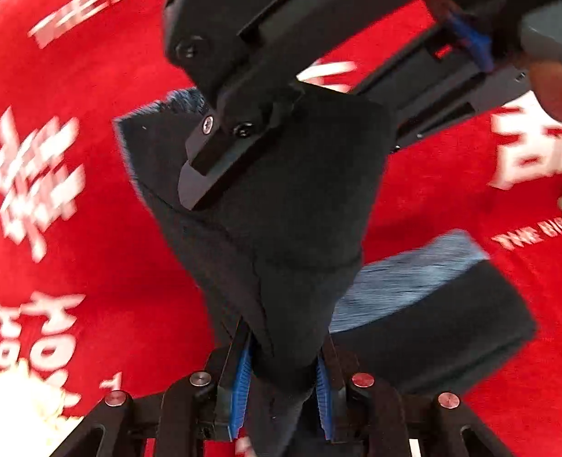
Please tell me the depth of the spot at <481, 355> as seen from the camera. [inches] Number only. 7.4
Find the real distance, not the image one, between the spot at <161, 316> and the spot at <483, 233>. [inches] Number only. 18.7
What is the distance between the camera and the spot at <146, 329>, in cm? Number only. 34.1
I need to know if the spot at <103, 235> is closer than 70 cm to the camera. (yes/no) Yes.
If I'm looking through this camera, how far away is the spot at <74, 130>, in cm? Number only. 25.5
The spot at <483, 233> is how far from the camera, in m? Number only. 0.334
